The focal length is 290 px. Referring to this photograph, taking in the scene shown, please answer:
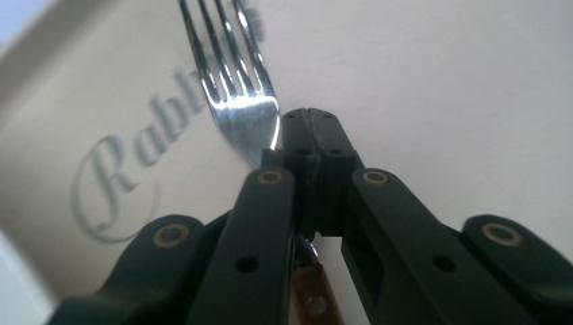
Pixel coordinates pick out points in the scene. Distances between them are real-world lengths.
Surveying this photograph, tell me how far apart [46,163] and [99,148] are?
19 millimetres

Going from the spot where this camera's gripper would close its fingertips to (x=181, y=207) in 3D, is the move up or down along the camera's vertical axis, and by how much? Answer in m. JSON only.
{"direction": "down", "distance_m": 0.021}

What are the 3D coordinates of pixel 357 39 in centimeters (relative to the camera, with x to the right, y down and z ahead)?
(2.8, -4.8, 11.5)

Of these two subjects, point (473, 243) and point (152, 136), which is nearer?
point (473, 243)

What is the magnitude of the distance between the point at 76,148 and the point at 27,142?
0.016 meters

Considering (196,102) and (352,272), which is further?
(196,102)

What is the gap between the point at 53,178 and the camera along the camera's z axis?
10.3 cm

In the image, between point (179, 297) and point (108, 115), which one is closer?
point (179, 297)

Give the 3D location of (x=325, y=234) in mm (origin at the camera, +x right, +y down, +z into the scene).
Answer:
(12, 22, 91)

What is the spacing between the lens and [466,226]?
6.4 cm

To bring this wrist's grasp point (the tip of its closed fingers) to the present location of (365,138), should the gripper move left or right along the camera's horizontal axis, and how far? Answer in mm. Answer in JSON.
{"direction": "right", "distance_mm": 25}

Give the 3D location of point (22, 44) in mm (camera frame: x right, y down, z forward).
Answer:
(-94, -42, 104)

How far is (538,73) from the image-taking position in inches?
4.71

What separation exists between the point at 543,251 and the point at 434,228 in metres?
0.020

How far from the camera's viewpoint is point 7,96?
0.102m

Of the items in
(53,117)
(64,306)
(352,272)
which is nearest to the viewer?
(64,306)

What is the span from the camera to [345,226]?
88 mm

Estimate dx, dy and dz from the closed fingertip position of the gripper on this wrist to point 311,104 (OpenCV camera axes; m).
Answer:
(0.005, -0.017, 0.004)

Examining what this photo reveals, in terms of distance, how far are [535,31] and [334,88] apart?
8.9cm

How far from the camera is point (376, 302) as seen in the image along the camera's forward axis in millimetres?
69

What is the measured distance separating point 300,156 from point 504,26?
108 mm

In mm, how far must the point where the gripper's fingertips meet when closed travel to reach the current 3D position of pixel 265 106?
21

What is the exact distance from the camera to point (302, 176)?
85 millimetres

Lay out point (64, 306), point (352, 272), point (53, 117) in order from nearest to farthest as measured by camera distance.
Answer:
point (64, 306), point (352, 272), point (53, 117)

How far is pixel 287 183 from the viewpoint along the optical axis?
76 mm

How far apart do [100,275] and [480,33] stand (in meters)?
0.172

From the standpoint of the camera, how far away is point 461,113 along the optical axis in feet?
0.379
